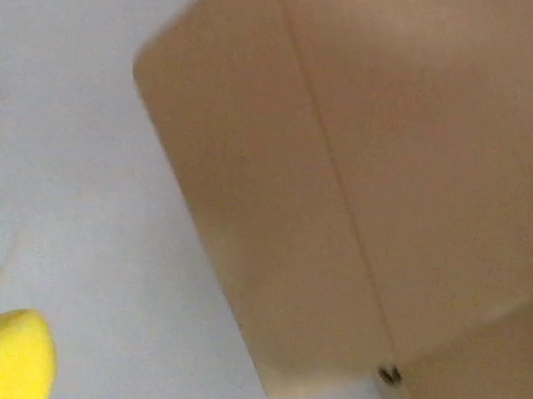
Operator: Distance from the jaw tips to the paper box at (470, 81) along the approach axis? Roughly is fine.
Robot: I'd say 9 cm.
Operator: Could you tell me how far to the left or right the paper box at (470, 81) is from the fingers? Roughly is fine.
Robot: It's 5 cm right.
